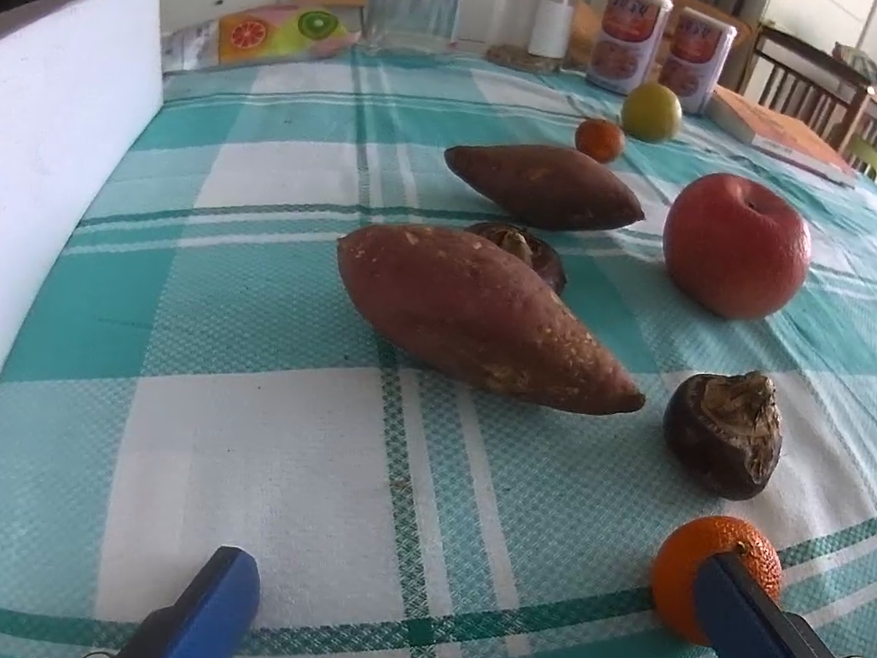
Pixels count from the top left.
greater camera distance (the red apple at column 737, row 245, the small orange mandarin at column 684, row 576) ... red apple
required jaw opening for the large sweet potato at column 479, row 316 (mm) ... 37
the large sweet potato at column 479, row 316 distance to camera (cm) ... 14
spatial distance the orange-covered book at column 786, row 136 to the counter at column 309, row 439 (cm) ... 62
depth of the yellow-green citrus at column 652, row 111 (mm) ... 345
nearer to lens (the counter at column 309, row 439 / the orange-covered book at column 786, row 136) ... counter
